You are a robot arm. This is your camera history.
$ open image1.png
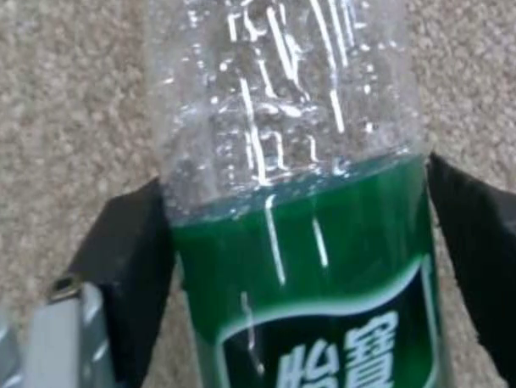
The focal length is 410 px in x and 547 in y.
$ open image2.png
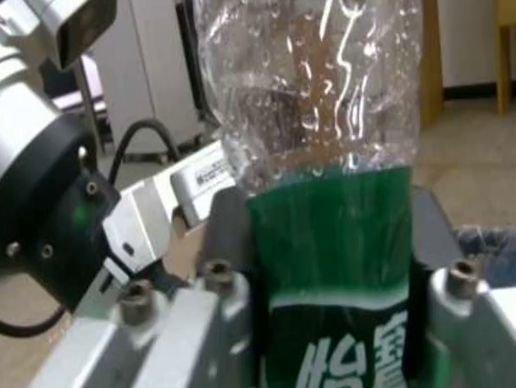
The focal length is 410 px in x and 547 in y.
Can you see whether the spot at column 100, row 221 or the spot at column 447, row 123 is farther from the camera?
The spot at column 447, row 123

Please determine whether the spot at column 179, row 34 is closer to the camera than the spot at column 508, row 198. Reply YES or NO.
NO

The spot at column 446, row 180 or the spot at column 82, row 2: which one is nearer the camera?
The spot at column 82, row 2

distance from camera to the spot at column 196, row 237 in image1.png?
9.4cm

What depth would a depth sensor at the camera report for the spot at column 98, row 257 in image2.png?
19.9cm

